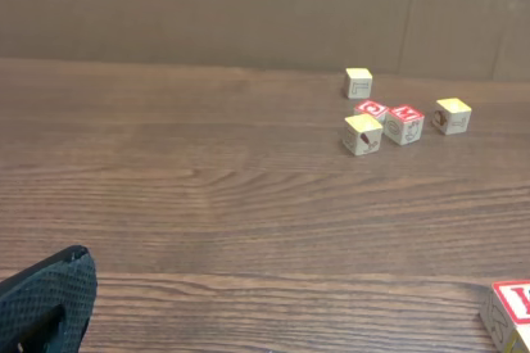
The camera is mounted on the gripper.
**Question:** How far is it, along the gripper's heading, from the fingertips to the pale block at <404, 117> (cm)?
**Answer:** about 33.7cm

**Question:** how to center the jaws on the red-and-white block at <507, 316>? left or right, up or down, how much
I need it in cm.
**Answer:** right: 12.0cm and down: 14.1cm

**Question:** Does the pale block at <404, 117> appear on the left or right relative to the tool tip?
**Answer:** right

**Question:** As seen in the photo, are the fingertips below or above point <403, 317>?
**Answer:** above

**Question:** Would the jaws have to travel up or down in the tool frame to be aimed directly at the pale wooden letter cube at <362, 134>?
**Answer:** down

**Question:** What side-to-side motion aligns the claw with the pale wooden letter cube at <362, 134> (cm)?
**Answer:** right: 5.5cm

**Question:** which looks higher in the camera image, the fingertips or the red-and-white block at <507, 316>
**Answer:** the fingertips

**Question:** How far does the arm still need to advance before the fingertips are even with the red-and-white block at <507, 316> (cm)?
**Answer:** about 10.1cm

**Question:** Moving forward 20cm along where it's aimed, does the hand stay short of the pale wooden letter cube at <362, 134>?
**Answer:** yep

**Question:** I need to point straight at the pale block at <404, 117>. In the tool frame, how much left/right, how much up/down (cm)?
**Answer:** right: 10.4cm and down: 12.1cm

